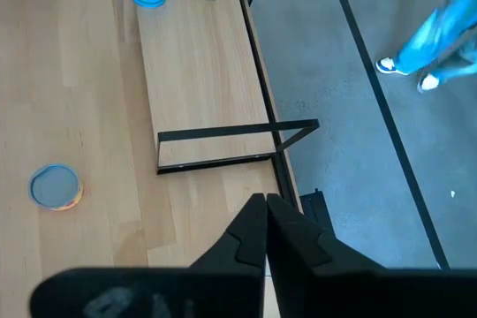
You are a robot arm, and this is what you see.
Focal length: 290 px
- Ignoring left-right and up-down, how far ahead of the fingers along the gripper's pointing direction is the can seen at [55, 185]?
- 26.6 centimeters ahead.
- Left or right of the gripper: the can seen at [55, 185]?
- left
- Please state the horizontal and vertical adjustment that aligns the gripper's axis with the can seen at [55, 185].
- Move the gripper 26.2 centimeters left and 12.3 centimeters down.
